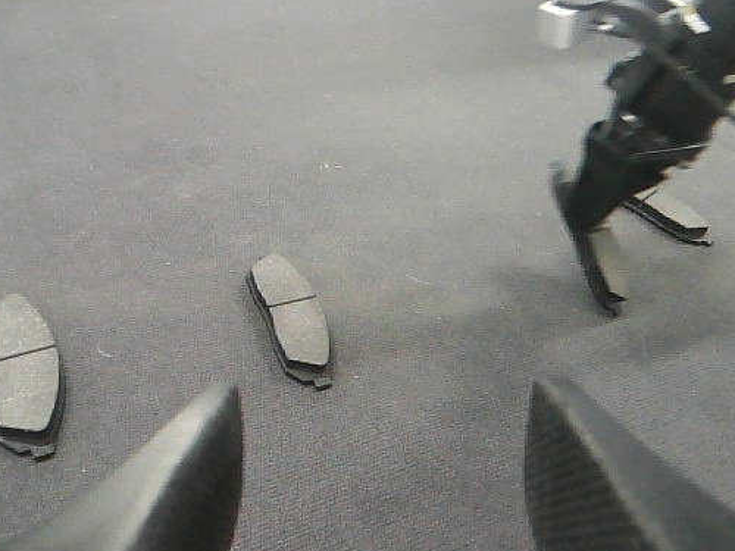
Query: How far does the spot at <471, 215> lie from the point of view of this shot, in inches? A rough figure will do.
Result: 23 inches
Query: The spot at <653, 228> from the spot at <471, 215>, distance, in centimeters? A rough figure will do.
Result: 16 centimeters
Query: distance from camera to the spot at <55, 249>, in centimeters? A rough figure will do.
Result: 49 centimeters
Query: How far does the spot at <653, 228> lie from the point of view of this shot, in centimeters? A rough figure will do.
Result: 60 centimeters
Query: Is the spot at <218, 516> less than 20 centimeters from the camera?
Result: Yes
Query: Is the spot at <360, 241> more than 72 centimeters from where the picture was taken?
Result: No
